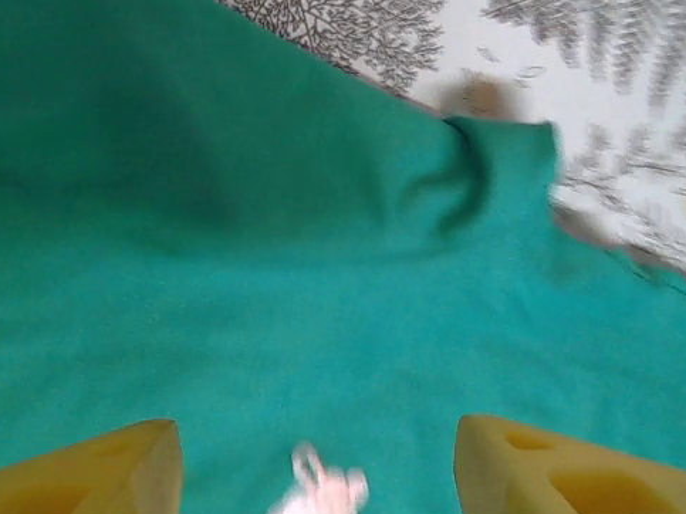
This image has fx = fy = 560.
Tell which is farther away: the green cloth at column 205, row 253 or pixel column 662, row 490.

The green cloth at column 205, row 253 is the farther one.

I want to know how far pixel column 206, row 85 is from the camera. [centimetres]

It's about 14.5 cm away.

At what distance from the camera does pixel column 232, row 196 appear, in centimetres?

Looks like 14.9 cm.

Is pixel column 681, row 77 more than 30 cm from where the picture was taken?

no

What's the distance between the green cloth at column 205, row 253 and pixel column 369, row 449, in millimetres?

About 78 mm apart.

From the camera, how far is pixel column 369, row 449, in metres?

Close to 0.172 m.

